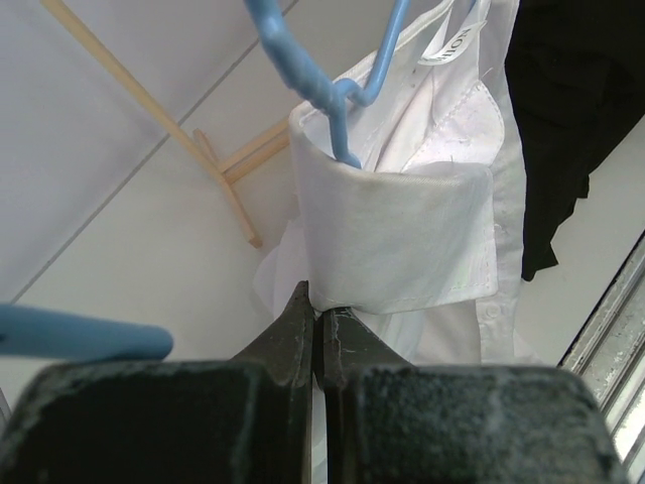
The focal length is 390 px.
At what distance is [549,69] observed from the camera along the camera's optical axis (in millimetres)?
447

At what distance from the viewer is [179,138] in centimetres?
51.8

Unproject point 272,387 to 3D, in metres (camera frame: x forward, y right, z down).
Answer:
(0.041, -0.006, 0.015)

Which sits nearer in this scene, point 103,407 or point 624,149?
point 103,407

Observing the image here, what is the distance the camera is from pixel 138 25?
0.633 meters

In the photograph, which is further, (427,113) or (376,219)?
(427,113)

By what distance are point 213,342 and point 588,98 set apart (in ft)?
1.743

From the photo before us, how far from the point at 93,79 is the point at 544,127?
66.3 centimetres

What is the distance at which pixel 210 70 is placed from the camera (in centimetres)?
76.3

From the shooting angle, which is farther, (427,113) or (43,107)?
(43,107)

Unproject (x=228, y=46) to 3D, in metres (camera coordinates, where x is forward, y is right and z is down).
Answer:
(0.768, -0.192, -0.386)

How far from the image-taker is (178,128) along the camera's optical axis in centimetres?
51.2

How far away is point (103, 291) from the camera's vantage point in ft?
2.034

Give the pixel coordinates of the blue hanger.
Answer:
(333, 87)

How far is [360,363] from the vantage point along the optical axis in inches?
2.95

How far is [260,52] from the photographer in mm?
759

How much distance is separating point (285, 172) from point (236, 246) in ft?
0.444

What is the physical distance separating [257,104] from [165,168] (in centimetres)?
20.1
